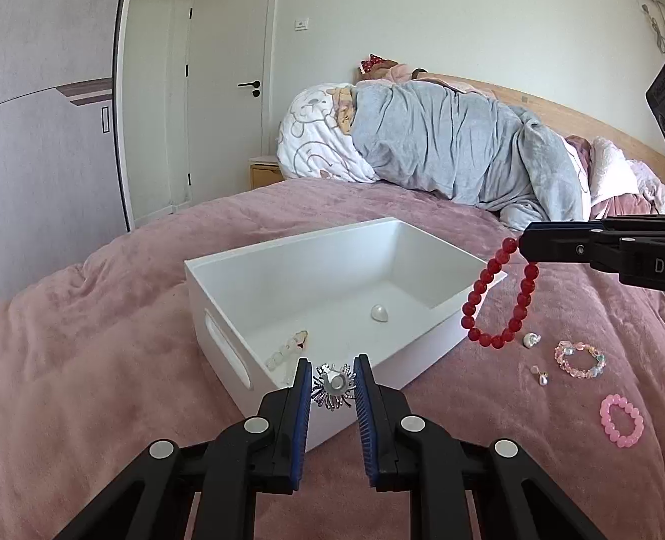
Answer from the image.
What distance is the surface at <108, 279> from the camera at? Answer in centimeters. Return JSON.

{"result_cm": 34.5}

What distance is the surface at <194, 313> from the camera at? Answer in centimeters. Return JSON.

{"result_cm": 27.2}

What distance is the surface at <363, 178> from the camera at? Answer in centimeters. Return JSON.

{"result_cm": 103.2}

